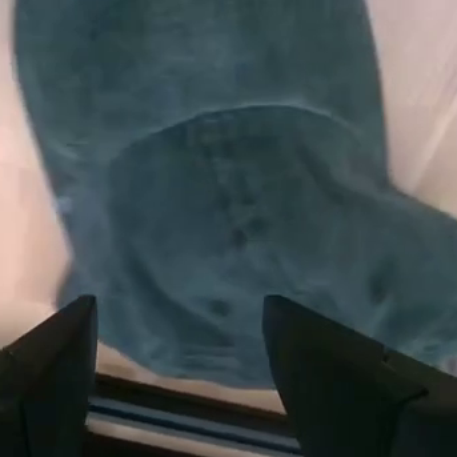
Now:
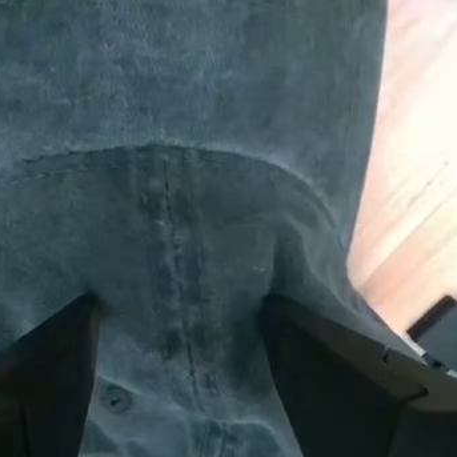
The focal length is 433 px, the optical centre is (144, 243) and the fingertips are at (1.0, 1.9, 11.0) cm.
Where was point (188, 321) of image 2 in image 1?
[247, 217]
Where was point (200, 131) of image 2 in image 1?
[228, 98]
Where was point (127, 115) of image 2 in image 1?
[178, 102]
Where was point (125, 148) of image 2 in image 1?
[183, 122]
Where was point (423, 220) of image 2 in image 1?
out of view
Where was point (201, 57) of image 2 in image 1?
[219, 56]
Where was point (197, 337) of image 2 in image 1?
[256, 227]
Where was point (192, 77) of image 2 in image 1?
[215, 67]
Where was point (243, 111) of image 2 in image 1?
[255, 78]
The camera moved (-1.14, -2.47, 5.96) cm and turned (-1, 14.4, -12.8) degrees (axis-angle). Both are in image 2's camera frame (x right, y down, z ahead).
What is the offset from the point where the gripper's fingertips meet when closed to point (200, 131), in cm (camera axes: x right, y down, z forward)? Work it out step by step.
In image 1: (228, 98)
Lens distortion: small
With the camera's turn undone = (228, 98) rotated by (1, -14.4, 12.8) degrees = (149, 103)
Parallax in x = 149 − 200 = -51 px
Pixels from centre = 149 − 144 = 5 px
Depth = (focal length × move right − pixels from centre × move ahead) / parallax = (433 × (-1.14) − 5 × 5.96) / (-51) = (-493.62 − 29.8) / (-51) = -523.42 / (-51) = 10.3 cm
Right of the camera = (x − centre x) × depth / focal length = (200 − 144) × 10.3 / 433 = 1.3 cm
Down from the camera = (y − centre y) × depth / focal length = (131 − 243) × 10.3 / 433 = -2.7 cm
Offset = (right, down, depth) − fingertips = (1.3, -2.7, 10.3) − (1.0, 1.9, 11.0) = (0.3, -4.6, -0.7) cm
If I closed now, would that point be between the fingertips? no
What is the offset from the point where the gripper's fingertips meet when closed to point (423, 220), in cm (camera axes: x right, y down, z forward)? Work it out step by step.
In image 1: out of view, so can't triangulate
Depth ≈ 17.6 cm
Right of the camera = (x − centre x) × depth / focal length = (423 − 144) × 17.6 / 433 = 11.3 cm
Down from the camera = (y − centre y) × depth / focal length = (220 − 243) × 17.6 / 433 = -0.9 cm
Offset = (right, down, depth) − fingertips = (11.3, -0.9, 17.6) − (1.0, 1.9, 11.0) = (10.3, -2.8, 6.6) cm
If I closed now, would that point be between the fingertips? no
